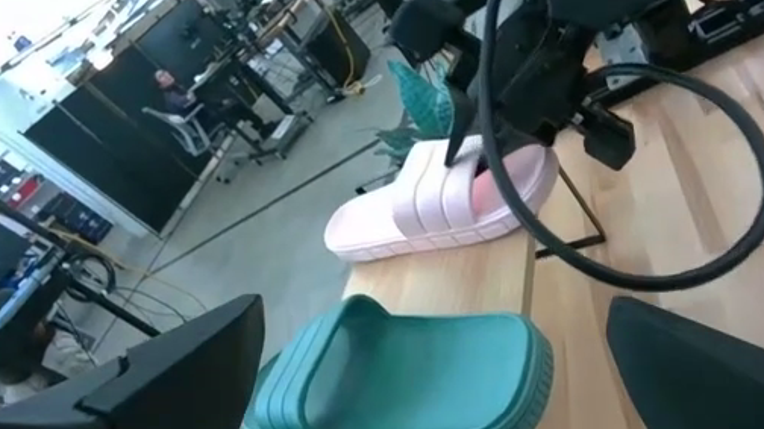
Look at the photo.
(1) Cutting away the image from the top down, is the nearer-to-shelf pink slide at (441, 209) gone before the teal slide at (384, 382)?
Solution: yes
(2) When a scanner sweeps this picture from top to bottom, does it reach the teal slide at (384, 382) later than the nearer-to-shelf pink slide at (441, 209)?
Solution: yes
